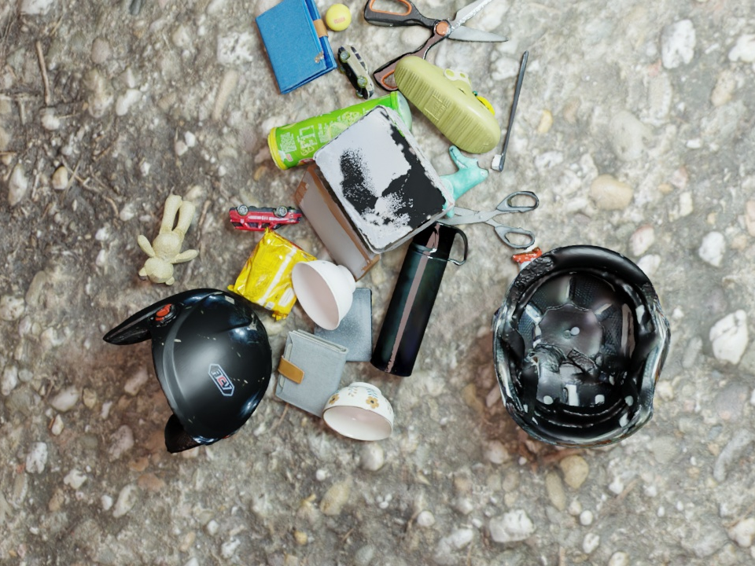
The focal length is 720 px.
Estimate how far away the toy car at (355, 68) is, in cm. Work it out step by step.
Endpoints: (341, 46), (371, 97)
Real size: about 9.2 cm
Apparent size = sqrt((371 - 341)^2 + (97 - 46)^2) = 59 px
Depth = focal length * real size / apparent size = 720 * 9.2 / 59 = 112.3 cm
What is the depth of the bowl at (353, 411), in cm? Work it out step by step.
Endpoints: (322, 414), (394, 414)
Real size: about 11.4 cm
Apparent size = 394 - 322 = 72 px
Depth = focal length * real size / apparent size = 720 * 11.4 / 72 = 114.0 cm
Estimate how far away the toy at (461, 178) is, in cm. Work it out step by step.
Endpoints: (450, 146), (478, 184)
Real size: about 7.3 cm
Apparent size = sqrt((478 - 450)^2 + (184 - 146)^2) = 47 px
Depth = focal length * real size / apparent size = 720 * 7.3 / 47 = 111.8 cm
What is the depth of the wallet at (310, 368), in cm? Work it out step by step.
Endpoints: (320, 337), (297, 407)
Real size: about 12.0 cm
Apparent size = sqrt((320 - 297)^2 + (407 - 337)^2) = 74 px
Depth = focal length * real size / apparent size = 720 * 12.0 / 74 = 116.8 cm
